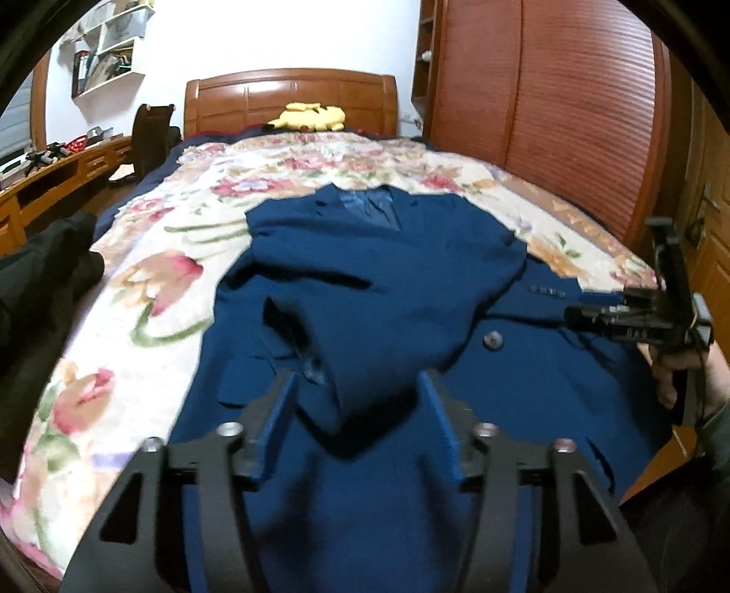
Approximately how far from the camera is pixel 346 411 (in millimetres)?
145

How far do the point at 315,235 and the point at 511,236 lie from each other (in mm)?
299

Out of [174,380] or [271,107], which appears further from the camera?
[271,107]

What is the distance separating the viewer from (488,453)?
0.063 m

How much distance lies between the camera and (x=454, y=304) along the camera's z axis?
23.2 cm

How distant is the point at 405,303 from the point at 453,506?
159 millimetres

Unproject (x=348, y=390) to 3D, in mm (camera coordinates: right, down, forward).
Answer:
(-5, 45, 149)

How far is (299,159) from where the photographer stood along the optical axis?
963mm

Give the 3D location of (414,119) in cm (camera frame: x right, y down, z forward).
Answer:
(44.6, -146.5, 181.1)

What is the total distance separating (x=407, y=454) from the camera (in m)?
0.150

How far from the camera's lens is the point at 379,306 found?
22.5 cm

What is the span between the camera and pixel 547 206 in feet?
2.084

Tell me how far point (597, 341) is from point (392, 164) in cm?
89.4

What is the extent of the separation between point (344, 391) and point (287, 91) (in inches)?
76.83

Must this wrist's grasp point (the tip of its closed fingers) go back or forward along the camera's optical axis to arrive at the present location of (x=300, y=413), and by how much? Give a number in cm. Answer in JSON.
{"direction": "forward", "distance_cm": 3.5}

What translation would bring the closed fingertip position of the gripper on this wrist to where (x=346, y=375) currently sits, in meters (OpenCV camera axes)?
(-0.006, 0.003, 0.024)

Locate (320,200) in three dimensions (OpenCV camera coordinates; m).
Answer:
(-0.069, -0.203, 0.503)

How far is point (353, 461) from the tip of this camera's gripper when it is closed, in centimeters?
5.6

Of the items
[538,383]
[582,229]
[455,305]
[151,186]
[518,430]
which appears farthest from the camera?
[151,186]

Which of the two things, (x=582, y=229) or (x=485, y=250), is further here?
(x=582, y=229)

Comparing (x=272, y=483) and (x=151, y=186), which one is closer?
(x=272, y=483)

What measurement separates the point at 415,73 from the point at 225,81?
53.54 inches

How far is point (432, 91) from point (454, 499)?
76.58 inches

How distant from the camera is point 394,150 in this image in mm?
1232

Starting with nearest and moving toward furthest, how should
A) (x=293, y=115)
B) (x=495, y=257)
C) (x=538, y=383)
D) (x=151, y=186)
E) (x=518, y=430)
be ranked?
1. (x=518, y=430)
2. (x=538, y=383)
3. (x=495, y=257)
4. (x=151, y=186)
5. (x=293, y=115)

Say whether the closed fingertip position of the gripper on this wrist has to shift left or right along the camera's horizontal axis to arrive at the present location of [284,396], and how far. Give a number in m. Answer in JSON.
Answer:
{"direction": "left", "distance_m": 0.025}

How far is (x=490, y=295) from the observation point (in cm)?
26.6
